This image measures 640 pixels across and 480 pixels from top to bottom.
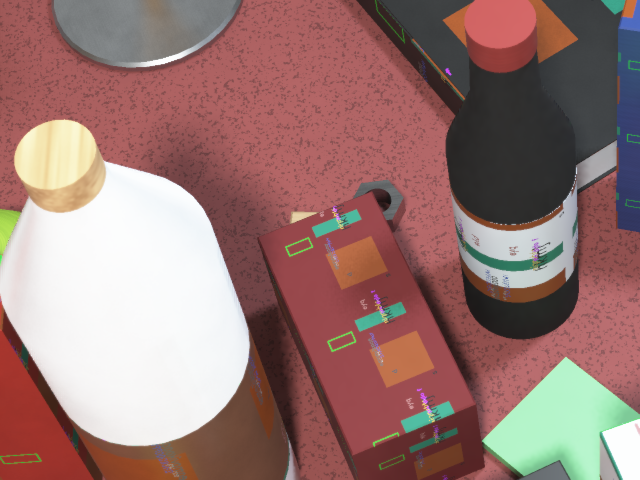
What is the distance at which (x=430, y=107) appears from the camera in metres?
1.004

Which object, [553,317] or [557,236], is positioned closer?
[557,236]

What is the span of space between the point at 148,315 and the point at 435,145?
13.81 inches

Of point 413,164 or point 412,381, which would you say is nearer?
point 412,381

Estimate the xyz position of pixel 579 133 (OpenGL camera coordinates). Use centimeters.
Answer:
(13.8, 5.7, -94.5)

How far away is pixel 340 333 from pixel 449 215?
0.141 m

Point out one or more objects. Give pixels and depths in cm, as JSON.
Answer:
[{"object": "bottle", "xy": [136, 319], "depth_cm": 67.3}]

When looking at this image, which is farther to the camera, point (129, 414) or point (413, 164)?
point (413, 164)

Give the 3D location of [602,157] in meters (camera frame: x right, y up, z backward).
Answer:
(0.151, 0.044, -0.950)

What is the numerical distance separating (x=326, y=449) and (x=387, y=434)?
0.089m

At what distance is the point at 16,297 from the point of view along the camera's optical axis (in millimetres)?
685

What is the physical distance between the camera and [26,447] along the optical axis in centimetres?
85.9

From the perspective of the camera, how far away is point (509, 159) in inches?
31.09

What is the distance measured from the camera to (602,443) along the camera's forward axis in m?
0.696

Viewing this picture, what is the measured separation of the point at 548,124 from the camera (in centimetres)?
78.9

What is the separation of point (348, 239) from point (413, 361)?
0.076 metres

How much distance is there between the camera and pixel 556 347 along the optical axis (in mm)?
916

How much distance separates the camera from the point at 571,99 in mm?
957
